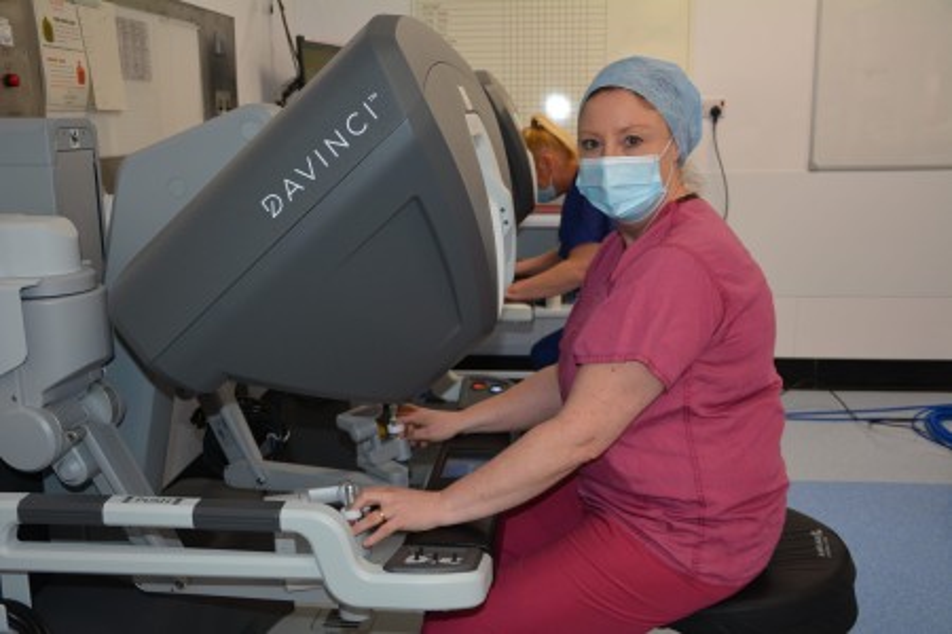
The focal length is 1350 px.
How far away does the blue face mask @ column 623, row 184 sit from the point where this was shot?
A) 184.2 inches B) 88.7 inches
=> B) 88.7 inches
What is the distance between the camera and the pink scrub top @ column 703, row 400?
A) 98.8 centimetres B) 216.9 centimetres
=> B) 216.9 centimetres
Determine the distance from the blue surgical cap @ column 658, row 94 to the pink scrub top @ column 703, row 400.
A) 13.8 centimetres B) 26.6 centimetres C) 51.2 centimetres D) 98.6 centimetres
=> C) 51.2 centimetres
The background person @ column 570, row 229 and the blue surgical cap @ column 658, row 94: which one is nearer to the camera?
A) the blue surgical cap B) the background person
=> A) the blue surgical cap
